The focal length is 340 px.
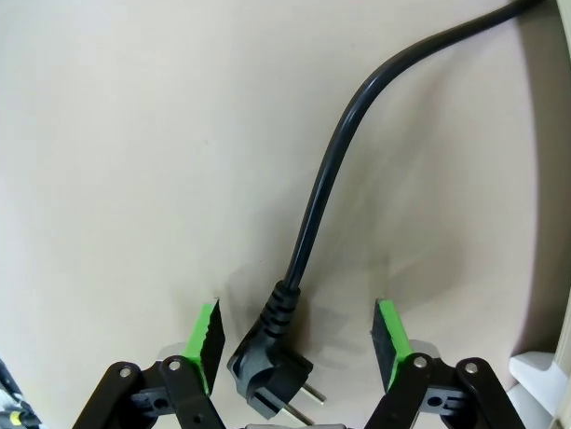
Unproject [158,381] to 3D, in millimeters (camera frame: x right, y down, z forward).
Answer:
(-42, 54, 96)

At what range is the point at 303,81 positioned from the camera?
131 mm

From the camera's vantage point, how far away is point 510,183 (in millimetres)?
130

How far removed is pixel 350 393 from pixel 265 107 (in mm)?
154

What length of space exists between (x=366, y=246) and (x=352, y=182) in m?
0.03

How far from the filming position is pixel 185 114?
5.49 inches

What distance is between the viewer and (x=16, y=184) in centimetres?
15.9

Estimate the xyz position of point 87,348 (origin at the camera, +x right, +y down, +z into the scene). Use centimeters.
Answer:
(-13.1, 8.7, 18.4)

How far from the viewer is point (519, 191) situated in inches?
5.12

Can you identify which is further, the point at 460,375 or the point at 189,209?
the point at 189,209

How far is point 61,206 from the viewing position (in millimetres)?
159

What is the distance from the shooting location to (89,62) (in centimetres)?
13.7

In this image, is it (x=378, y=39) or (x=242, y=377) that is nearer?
(x=378, y=39)

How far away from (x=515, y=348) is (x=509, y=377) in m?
0.02

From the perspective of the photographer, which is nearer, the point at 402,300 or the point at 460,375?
the point at 460,375

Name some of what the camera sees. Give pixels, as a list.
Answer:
- thin black cable (318, 190)

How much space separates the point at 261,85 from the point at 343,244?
7.7 cm

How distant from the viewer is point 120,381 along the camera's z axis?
0.09 meters
